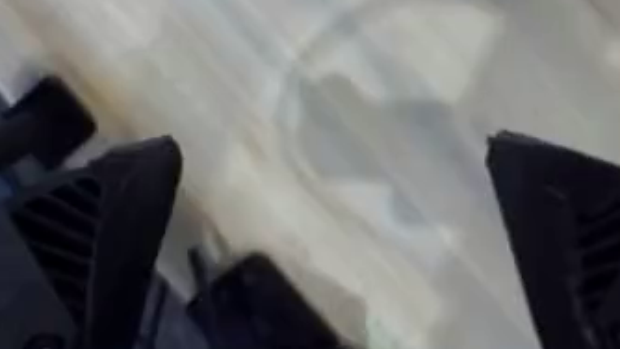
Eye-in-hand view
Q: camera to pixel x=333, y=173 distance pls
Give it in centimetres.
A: Pixel x=333, y=173 sits about 41.1 cm away.
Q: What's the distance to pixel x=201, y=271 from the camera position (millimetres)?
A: That's 446 mm.
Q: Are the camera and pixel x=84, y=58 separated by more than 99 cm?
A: No
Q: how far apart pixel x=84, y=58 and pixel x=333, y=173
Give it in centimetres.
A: It's about 17.0 cm.
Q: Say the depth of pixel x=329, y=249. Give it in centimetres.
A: I'd say 43.0 cm.
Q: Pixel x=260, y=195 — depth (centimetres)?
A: Around 42.7 cm.
